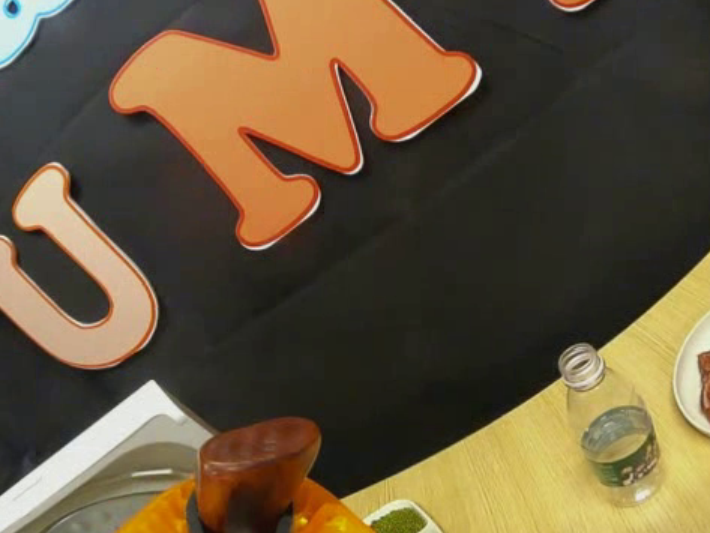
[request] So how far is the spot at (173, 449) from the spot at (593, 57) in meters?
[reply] 0.630 m
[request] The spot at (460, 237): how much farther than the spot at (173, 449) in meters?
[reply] 0.363 m
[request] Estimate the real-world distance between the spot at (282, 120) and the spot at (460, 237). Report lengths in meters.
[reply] 0.258 m
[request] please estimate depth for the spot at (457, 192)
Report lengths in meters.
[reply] 0.552 m
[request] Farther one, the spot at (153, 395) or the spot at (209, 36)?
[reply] the spot at (209, 36)
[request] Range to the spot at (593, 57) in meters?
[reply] 0.499 m
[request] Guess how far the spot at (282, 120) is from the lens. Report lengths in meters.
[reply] 0.513 m
